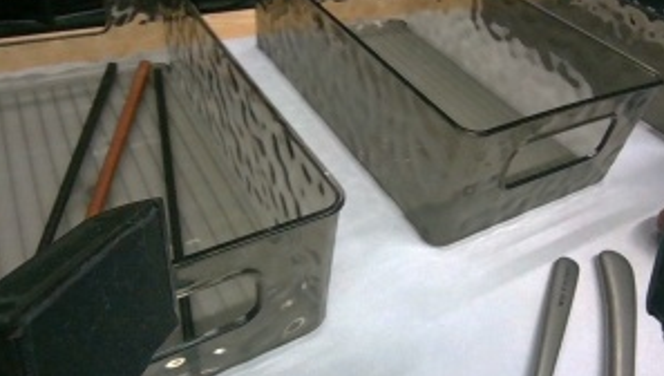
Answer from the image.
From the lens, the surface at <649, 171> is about 32.8 cm away.
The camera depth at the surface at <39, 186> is 27.2 cm.
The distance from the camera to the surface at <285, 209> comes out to 23.1 cm.
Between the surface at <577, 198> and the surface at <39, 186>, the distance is 31.6 cm.
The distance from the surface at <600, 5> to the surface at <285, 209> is 31.7 cm.
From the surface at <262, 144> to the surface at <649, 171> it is 27.4 cm.
